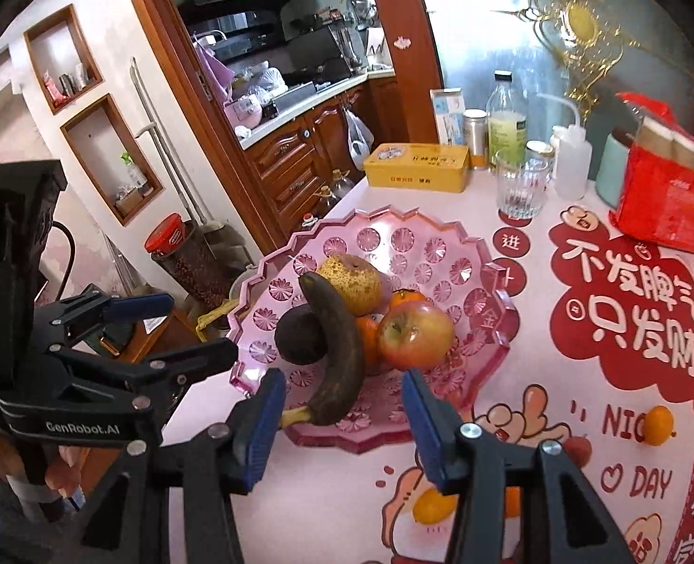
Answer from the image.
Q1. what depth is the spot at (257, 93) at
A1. 1.111 meters

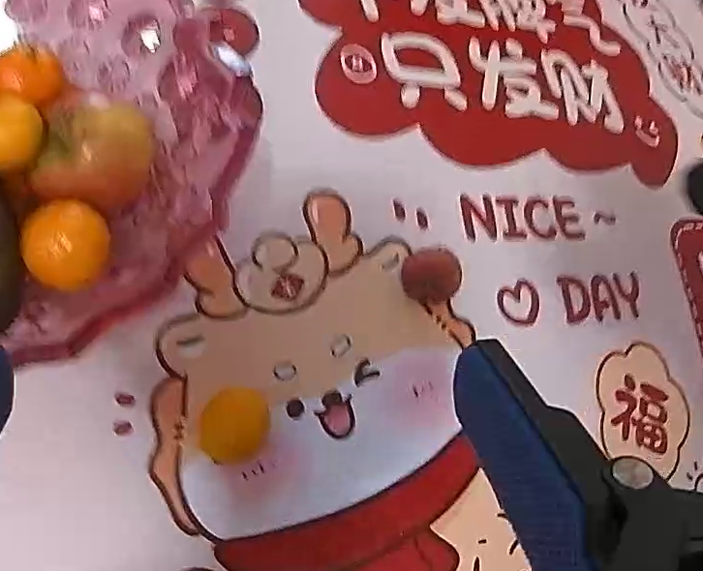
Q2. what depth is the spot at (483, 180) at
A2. 0.379 meters

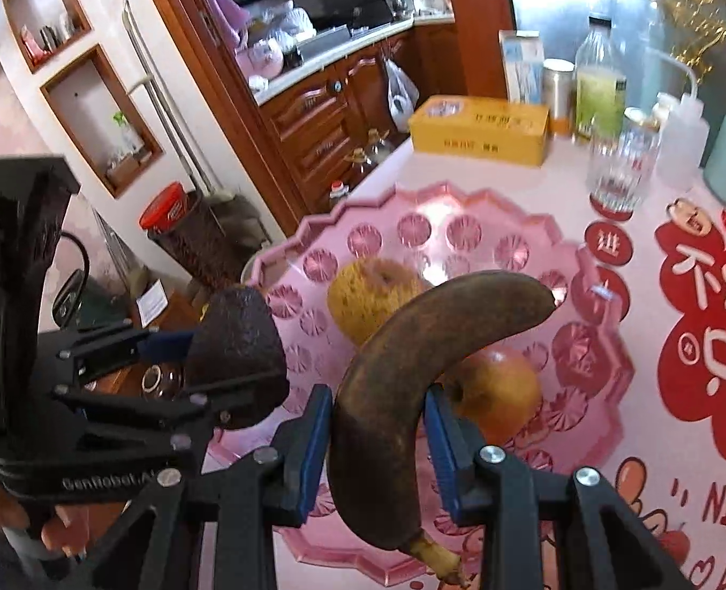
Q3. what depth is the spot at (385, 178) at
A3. 0.408 meters

